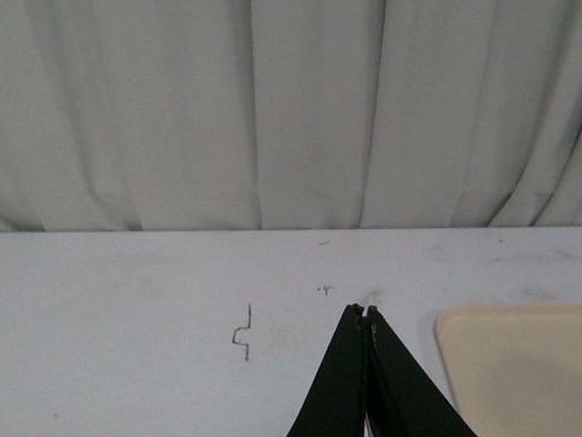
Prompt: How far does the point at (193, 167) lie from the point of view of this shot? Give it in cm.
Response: around 53.7 cm

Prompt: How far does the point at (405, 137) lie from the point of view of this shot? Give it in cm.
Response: around 50.1 cm

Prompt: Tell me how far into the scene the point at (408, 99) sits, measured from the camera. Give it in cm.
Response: around 47.4 cm

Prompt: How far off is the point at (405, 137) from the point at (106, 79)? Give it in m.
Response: around 0.306 m

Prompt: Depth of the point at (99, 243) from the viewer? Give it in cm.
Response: around 59.0 cm

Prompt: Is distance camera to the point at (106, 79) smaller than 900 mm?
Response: yes

